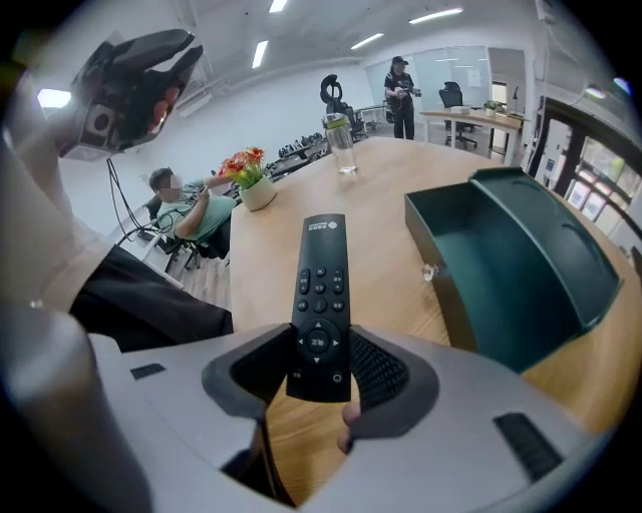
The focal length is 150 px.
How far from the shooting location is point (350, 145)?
38.7 cm

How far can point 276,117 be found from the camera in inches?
146.77

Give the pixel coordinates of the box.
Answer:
(522, 271)

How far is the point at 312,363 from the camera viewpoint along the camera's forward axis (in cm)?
9.2

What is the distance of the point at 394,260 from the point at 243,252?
1.080 ft

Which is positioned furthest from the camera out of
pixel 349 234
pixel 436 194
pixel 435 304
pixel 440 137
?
pixel 440 137

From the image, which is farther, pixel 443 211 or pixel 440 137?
pixel 440 137

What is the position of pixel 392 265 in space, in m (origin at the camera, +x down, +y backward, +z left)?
(0.018, -0.202, -0.101)

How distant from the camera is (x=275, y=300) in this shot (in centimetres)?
22.8

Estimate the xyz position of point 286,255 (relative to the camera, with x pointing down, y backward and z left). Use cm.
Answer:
(0.7, -28.6, 6.8)

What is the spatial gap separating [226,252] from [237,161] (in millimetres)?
948

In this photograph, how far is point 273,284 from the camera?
251mm

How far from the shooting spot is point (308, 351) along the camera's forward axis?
95 mm

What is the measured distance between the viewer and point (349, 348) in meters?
0.096

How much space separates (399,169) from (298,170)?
0.433 meters

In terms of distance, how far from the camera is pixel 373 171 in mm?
399

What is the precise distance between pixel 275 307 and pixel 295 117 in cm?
589.7

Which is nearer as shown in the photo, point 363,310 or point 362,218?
point 363,310
